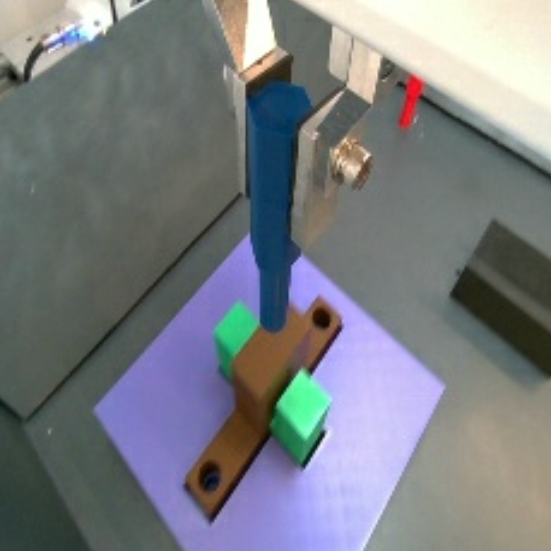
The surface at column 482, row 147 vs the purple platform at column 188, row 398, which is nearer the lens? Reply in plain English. Going with the purple platform at column 188, row 398.
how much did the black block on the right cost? can't tell from the photo
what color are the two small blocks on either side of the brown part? green
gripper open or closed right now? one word closed
